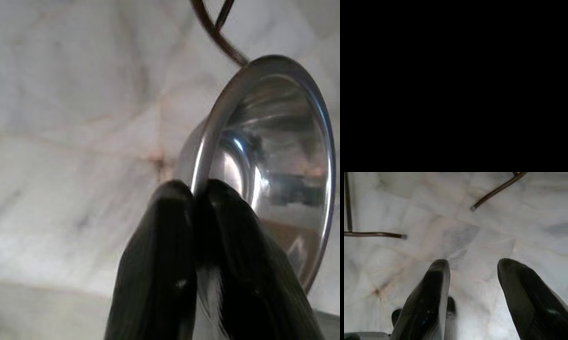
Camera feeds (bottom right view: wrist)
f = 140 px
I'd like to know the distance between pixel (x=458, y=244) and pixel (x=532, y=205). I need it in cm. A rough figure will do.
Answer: 50
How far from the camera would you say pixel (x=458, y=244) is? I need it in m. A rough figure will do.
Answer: 0.69
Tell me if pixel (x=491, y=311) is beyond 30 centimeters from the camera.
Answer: yes
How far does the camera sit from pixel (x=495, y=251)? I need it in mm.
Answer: 664
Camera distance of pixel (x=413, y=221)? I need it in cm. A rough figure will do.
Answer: 79
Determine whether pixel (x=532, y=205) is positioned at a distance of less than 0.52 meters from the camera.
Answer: no
